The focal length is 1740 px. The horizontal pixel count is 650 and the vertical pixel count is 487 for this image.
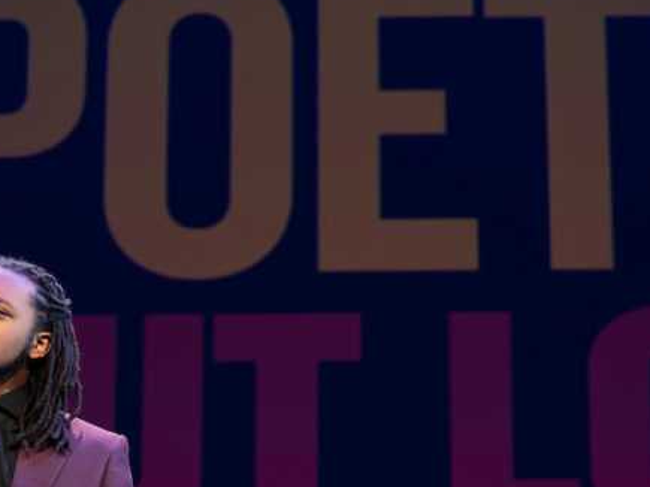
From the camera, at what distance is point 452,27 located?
4.45 m

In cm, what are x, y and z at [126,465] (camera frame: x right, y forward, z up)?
(-31, 270, -35)

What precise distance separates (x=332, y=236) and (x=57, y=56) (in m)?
0.84

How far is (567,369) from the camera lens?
4.21 meters

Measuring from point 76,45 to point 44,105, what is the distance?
180 millimetres

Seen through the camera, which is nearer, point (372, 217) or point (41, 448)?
point (41, 448)

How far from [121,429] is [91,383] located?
0.13m

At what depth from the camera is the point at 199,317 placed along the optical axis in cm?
425

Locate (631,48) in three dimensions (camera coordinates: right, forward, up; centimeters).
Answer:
(76, 444, 48)

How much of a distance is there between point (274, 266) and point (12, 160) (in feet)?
2.32

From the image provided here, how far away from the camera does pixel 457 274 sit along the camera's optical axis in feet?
13.9

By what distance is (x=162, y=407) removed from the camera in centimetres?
418

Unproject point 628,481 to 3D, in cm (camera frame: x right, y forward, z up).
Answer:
(71, 414, -56)

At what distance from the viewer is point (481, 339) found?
4214mm

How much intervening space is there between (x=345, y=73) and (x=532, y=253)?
2.13 feet

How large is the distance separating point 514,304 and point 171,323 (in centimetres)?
83

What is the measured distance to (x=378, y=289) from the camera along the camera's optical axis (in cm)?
424

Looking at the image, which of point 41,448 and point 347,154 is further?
point 347,154

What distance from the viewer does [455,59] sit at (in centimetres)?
442

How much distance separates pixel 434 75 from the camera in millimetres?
4407
